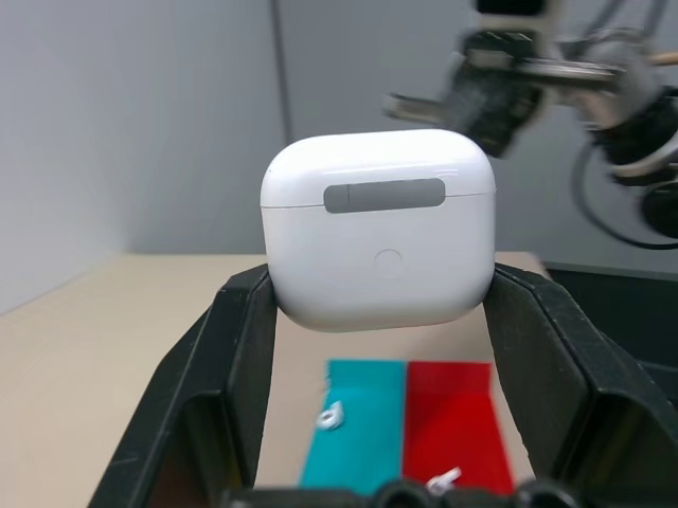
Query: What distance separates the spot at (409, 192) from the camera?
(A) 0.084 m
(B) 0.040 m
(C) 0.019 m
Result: (A)
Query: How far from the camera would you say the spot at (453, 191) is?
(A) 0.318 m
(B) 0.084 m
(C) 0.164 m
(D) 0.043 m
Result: (B)
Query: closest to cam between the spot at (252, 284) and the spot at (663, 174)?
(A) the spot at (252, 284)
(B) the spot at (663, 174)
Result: (A)
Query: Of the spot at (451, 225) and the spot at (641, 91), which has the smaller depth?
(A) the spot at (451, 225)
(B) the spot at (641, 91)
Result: (A)
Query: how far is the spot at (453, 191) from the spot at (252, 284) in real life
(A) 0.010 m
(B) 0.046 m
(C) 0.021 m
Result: (B)
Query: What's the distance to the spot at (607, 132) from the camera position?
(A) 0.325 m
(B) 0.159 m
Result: (A)
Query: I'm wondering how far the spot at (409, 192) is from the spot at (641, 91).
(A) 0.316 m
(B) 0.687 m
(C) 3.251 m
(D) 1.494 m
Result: (A)
